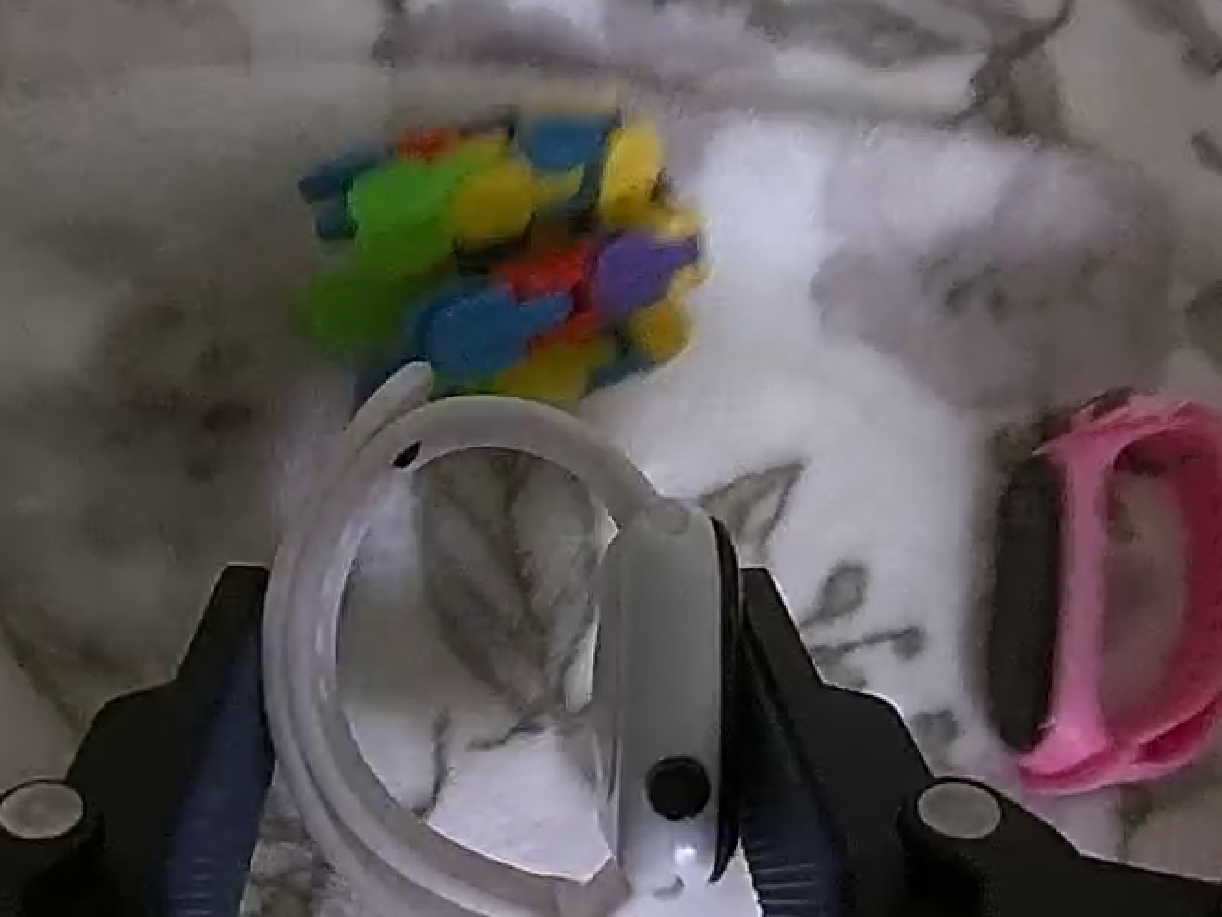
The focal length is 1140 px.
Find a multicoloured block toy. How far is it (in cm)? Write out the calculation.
Pixel: (525, 259)
Edge pixels: (328, 266), (701, 255)
Apparent span = sqrt((701 - 328)**2 + (266 - 255)**2) = 373 px
Physical span ~ 4.5 cm
Depth = focal length * physical span / apparent span = 1140 * 4.5 / 373 = 13.8 cm
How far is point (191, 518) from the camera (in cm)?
14.7
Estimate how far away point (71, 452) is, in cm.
14.7
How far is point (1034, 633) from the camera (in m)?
0.148
